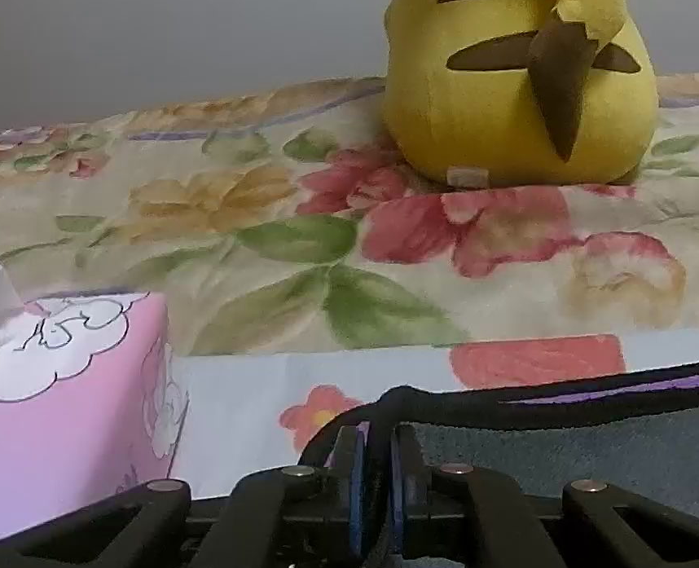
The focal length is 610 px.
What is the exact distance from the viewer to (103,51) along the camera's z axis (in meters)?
1.331

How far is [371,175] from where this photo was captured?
485 millimetres

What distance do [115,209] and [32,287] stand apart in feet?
0.412

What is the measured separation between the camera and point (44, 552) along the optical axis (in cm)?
7.2

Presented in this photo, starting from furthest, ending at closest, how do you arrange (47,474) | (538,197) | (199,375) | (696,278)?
(538,197) > (696,278) > (199,375) > (47,474)

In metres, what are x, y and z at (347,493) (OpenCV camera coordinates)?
(-0.001, 0.036, 0.102)

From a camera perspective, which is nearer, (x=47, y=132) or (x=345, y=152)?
(x=345, y=152)

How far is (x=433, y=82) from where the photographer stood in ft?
1.394

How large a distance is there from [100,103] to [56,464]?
147.0cm

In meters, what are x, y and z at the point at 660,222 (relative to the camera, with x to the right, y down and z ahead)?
(0.221, -0.045, 0.392)

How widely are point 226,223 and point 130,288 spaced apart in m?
0.099

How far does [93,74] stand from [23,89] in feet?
0.699

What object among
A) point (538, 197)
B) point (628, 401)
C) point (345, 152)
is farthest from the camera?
point (345, 152)

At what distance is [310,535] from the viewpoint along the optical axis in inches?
3.62

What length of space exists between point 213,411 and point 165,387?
0.115ft

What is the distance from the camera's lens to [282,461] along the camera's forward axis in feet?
0.681

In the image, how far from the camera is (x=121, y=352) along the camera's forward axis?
0.580 feet

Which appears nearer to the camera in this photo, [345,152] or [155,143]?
[345,152]

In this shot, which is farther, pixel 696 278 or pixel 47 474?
pixel 696 278

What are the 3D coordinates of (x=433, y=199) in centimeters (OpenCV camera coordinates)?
(5.7, -5.8, 41.0)

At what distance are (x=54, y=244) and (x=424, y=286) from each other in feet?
0.927

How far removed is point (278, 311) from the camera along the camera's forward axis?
1.087 feet

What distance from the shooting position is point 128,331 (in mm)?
185
